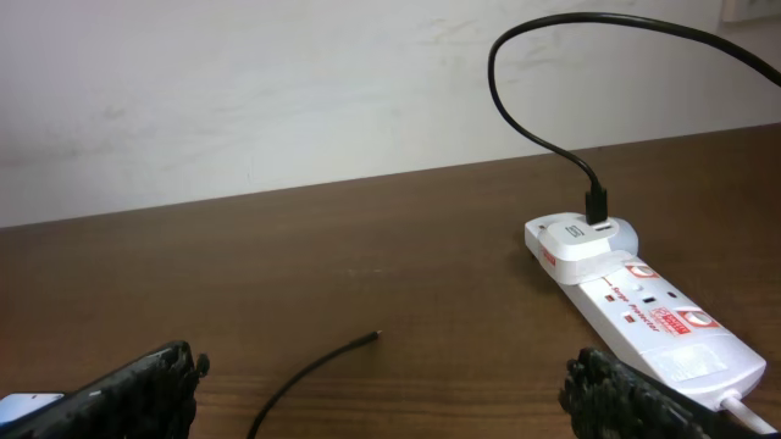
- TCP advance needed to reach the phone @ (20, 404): 6.7 inches
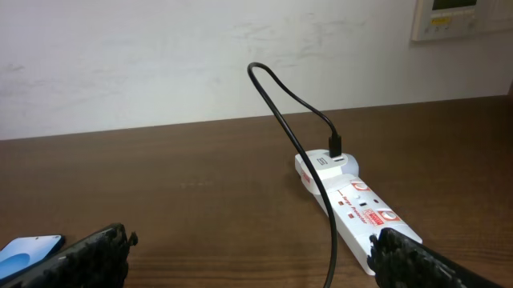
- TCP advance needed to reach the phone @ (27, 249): 6.4 inches
